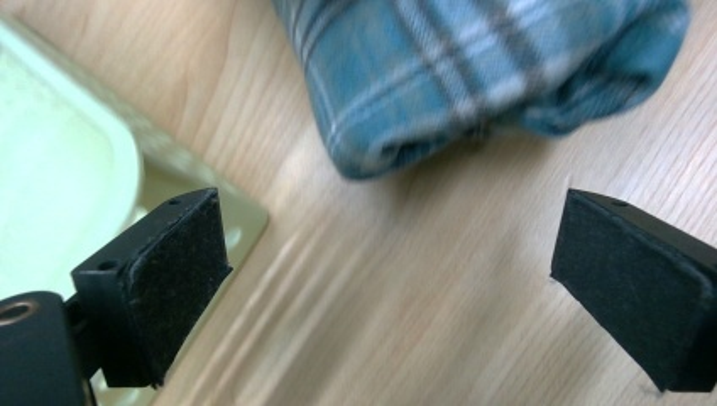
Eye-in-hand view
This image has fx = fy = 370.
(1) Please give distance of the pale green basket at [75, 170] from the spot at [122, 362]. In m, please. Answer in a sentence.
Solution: The real-world distance between the pale green basket at [75, 170] and the spot at [122, 362] is approximately 0.189m.
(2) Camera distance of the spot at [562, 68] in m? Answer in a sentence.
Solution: The z-distance from the camera to the spot at [562, 68] is 0.081m.
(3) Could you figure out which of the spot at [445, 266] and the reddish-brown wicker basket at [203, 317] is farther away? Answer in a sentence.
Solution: No reddish-brown wicker basket in view, so I can't say.
